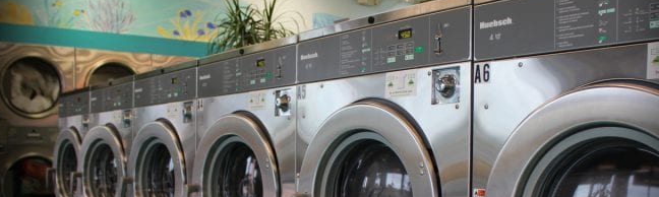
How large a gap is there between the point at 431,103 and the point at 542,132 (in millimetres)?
378

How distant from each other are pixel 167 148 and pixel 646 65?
2.54 m

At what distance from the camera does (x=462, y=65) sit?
58.3 inches

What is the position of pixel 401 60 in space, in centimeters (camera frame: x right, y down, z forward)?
(20, -10, 168)

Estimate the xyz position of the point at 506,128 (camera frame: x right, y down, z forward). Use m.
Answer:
(0.39, 0.07, 1.35)

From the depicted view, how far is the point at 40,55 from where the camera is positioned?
5181 mm

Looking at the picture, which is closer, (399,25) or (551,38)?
(551,38)

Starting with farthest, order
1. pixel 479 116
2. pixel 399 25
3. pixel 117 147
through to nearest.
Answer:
pixel 117 147
pixel 399 25
pixel 479 116

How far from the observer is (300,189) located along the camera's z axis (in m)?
2.01

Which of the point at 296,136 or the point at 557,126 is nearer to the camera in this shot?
the point at 557,126

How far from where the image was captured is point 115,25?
5.89 meters

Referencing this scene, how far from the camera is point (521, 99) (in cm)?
132

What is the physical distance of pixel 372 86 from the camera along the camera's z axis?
5.80 ft

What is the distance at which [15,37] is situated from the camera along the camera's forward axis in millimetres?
5373

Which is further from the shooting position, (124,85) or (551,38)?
(124,85)

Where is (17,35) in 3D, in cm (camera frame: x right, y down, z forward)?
(-267, -55, 540)

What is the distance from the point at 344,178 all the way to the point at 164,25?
15.1 ft

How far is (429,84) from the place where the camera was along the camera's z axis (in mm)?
1576

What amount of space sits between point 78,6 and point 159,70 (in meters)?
2.91

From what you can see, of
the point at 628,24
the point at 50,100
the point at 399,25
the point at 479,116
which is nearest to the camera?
the point at 628,24

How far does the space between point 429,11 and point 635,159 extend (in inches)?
25.1

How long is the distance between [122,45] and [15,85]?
1.06 meters

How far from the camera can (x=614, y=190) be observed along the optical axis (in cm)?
123
